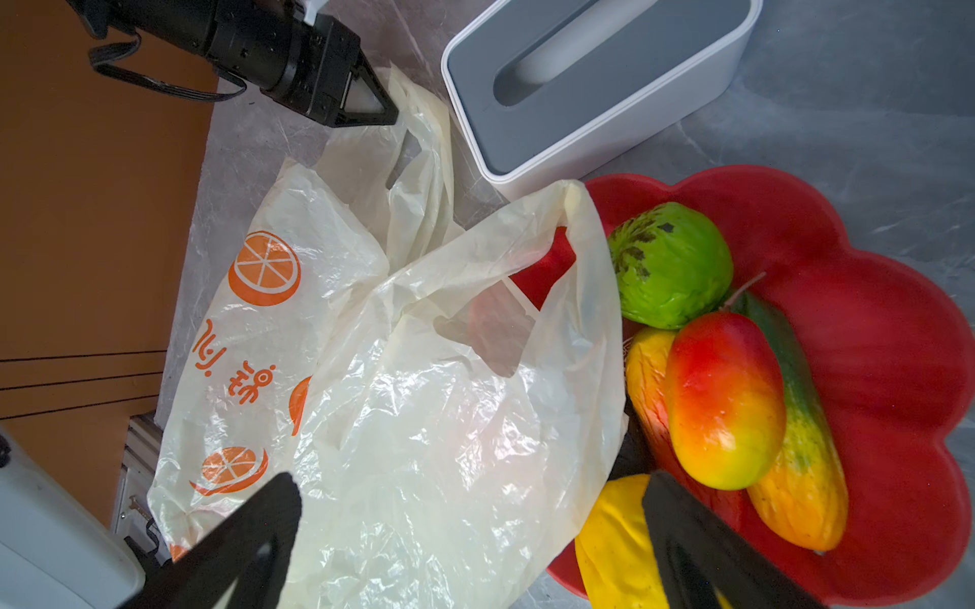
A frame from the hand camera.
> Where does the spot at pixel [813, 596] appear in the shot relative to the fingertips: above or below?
Below.
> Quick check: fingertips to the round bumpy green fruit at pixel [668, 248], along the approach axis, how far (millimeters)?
~103mm.
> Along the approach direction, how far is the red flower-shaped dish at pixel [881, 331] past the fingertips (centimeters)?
~8.4cm.
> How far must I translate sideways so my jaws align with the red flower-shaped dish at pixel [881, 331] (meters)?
0.208m right.
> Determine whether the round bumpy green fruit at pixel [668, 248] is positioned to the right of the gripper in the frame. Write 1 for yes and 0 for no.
1
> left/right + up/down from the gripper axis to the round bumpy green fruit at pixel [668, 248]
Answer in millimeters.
100mm right; 29mm up.
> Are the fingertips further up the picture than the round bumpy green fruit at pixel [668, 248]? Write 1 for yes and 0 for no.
0.
